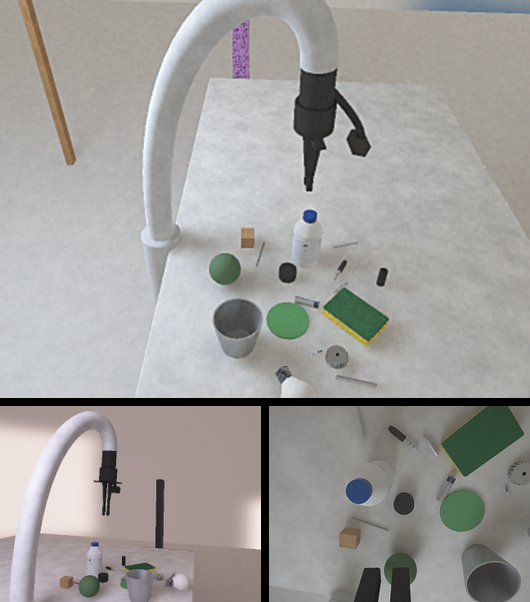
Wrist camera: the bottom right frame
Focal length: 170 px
[INFO] forward gap from the fingertips along the tool axis to the cap at x=404, y=503 (inches): 8.7
[INFO] the cap at x=404, y=503 lateral side relative to the gripper: right
[INFO] claw alignment to the plug at x=431, y=445 (inches): right by 2.4, up by 2.9
